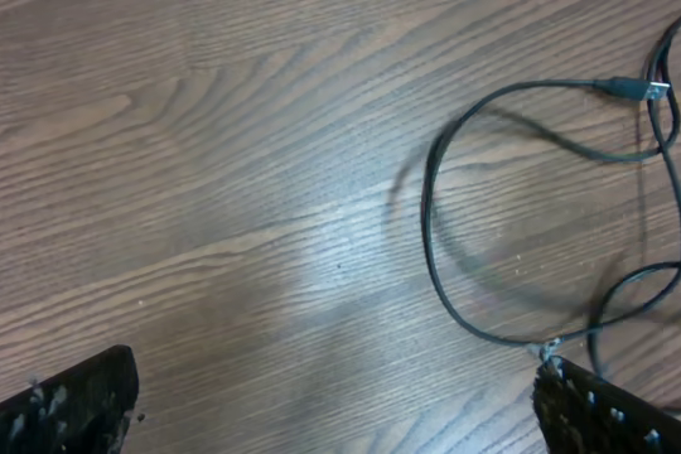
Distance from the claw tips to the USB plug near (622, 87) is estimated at 13.5 inches.
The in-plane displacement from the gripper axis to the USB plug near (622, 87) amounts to 8.6 inches right and 1.2 inches up.
